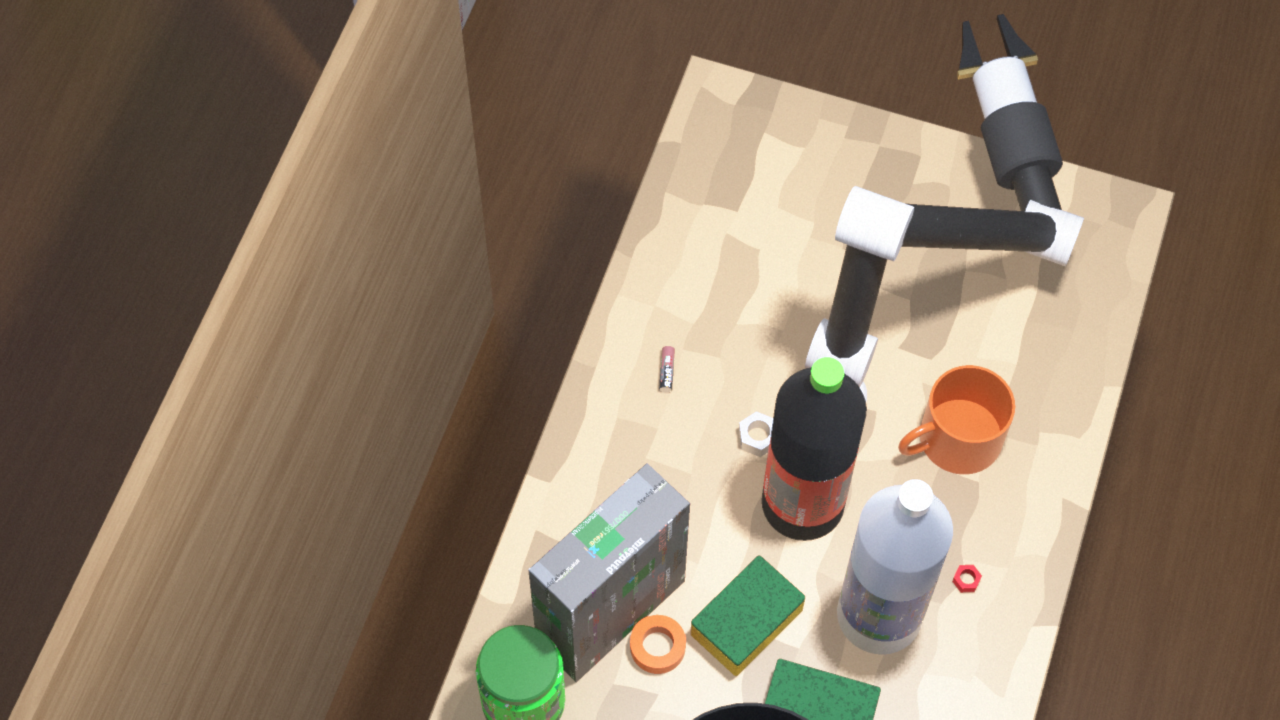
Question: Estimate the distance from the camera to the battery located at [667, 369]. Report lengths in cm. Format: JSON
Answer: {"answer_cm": 234}

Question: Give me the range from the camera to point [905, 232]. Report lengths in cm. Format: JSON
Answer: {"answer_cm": 206}

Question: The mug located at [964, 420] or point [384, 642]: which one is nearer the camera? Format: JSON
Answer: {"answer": "mug located at [964, 420]"}

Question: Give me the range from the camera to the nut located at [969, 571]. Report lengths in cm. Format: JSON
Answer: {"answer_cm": 225}

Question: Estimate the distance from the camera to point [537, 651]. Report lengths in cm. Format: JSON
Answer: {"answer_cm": 209}

